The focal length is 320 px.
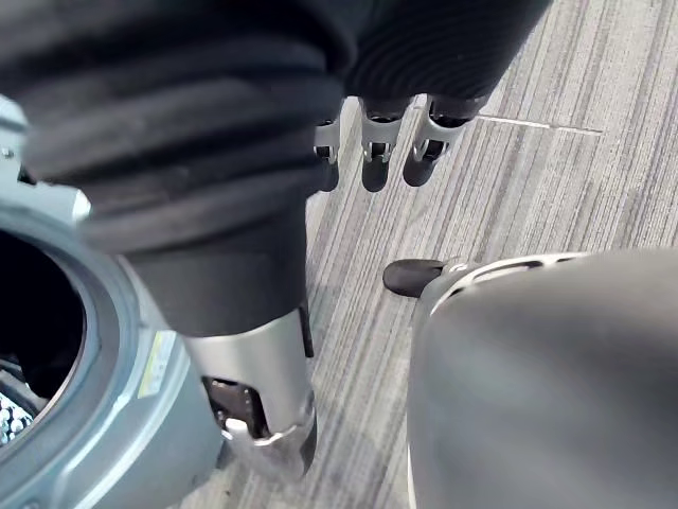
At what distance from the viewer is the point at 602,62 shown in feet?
1.686

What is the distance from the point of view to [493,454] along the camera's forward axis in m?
0.116

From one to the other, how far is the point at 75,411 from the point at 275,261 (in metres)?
0.406

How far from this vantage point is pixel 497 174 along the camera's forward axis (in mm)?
541

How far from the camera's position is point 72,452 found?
339mm

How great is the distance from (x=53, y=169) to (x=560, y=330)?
0.375 feet

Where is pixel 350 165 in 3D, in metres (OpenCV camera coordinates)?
(0.040, -0.202, 0.641)

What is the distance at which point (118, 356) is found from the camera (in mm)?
344

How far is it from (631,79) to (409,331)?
0.538 meters

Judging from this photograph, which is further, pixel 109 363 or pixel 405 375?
pixel 405 375

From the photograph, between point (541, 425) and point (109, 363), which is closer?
point (541, 425)

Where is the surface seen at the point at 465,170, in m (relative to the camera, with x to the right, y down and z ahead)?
(0.238, -0.170, 0.561)

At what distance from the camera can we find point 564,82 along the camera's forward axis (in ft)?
1.737

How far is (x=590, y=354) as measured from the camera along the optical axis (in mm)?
74

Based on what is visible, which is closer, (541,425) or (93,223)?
(93,223)

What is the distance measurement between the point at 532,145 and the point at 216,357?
62.8 cm

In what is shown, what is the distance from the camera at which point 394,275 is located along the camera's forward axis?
54.4 centimetres

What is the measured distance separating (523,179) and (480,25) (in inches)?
21.68

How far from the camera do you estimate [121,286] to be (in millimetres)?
330

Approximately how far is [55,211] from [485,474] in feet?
1.135

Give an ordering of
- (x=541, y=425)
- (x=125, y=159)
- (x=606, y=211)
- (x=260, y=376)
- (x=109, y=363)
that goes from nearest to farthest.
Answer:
(x=125, y=159), (x=260, y=376), (x=541, y=425), (x=109, y=363), (x=606, y=211)

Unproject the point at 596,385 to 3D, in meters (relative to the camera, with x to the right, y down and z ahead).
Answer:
(0.059, 0.026, 0.070)

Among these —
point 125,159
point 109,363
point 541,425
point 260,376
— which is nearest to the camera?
point 125,159
